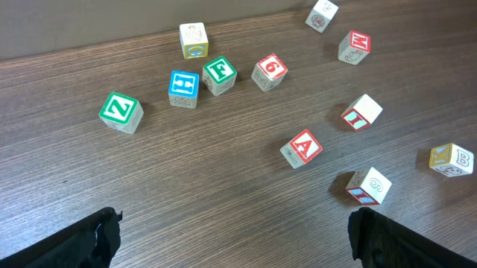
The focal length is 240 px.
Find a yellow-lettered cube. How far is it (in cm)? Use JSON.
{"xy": [194, 41], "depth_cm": 29.0}
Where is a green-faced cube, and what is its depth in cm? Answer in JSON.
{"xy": [219, 73], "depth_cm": 27.9}
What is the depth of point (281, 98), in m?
0.317
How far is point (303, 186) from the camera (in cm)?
28.3
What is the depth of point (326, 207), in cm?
27.9
